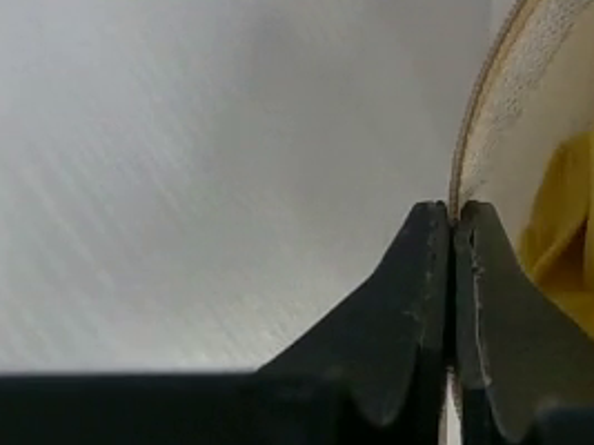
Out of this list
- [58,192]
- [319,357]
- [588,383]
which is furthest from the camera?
[58,192]

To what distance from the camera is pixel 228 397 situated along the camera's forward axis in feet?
0.118

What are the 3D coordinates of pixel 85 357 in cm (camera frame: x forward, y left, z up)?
(20.4, 4.5, -2.8)

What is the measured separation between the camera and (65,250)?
0.653 feet

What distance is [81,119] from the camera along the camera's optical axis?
0.640ft

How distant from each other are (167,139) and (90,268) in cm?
3.2

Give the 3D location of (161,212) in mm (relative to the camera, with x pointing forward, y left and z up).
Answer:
(202, 29, 3)

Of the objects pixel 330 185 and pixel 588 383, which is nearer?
pixel 588 383

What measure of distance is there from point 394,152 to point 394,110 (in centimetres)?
1.0

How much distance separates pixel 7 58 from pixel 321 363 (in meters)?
0.132

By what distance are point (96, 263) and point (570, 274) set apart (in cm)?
10.4

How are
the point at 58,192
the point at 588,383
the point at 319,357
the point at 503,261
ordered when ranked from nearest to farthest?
the point at 588,383 < the point at 319,357 < the point at 503,261 < the point at 58,192

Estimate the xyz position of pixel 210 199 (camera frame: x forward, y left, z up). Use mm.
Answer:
(204, 19, 6)

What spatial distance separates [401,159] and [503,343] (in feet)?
0.422

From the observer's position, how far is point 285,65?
0.202 metres

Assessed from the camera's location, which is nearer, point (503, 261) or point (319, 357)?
point (319, 357)

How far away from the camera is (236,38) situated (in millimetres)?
199

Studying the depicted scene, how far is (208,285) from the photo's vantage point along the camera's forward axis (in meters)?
0.207

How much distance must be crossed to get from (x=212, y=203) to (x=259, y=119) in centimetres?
2.2

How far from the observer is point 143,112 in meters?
0.197

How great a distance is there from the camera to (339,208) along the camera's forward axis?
210 mm

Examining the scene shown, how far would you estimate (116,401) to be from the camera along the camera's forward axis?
0.037 metres
